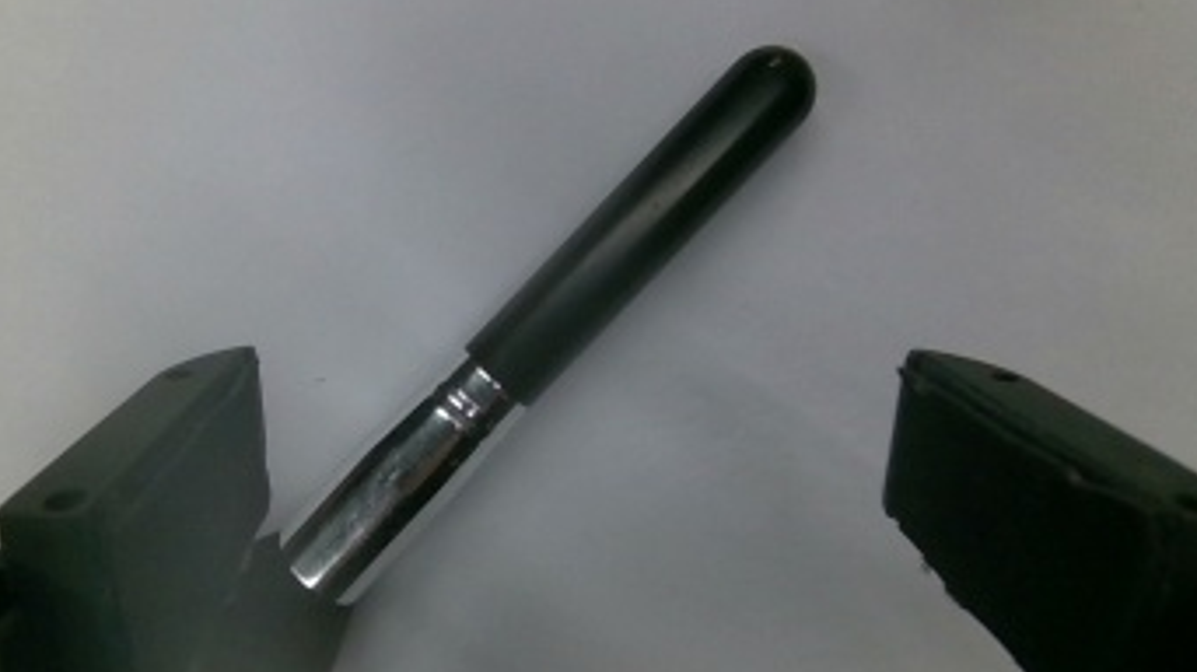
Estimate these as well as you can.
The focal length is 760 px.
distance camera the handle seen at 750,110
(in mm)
132
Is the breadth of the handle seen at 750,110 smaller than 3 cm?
yep
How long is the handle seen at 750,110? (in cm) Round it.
8
